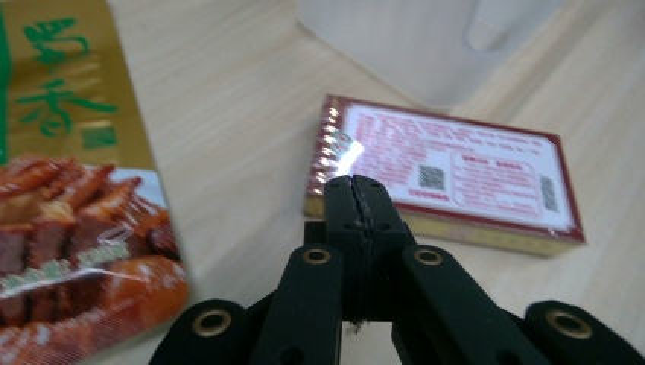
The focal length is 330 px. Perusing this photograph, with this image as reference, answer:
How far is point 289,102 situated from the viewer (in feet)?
0.632

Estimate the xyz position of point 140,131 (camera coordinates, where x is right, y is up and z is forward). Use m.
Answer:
(-0.096, 0.027, 0.174)

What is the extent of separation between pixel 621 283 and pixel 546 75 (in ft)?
0.449

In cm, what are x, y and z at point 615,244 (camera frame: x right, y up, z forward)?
(14.6, -3.1, 16.2)

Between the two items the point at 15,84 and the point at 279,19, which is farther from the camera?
the point at 279,19

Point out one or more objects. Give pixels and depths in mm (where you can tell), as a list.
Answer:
- clear plastic container (426, 38)
- small flat box (457, 175): 148 mm

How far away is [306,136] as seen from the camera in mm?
182

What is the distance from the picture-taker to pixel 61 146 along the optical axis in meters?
0.161

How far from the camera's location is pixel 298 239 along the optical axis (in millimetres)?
154

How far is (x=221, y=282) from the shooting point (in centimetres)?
14.3

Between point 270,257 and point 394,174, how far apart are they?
0.221ft

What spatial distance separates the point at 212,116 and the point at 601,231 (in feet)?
0.699

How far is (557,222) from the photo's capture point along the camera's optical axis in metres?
0.141

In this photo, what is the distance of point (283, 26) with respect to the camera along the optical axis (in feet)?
0.735

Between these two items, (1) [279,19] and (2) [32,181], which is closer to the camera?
(2) [32,181]

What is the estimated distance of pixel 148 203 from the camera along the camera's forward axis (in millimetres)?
153

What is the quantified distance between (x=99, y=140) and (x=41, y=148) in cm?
2.5

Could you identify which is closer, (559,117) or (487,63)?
(487,63)
